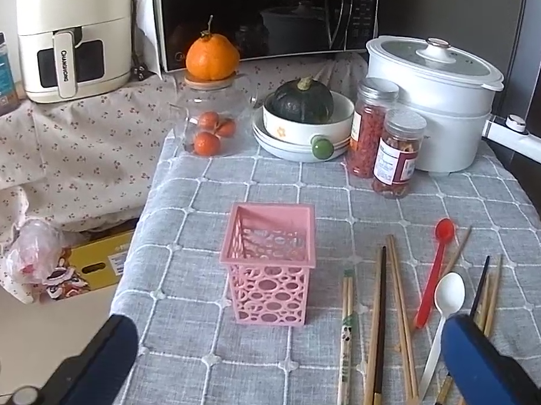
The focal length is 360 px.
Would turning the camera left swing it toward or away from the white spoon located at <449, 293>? away from
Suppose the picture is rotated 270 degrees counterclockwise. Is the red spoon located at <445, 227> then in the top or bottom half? bottom
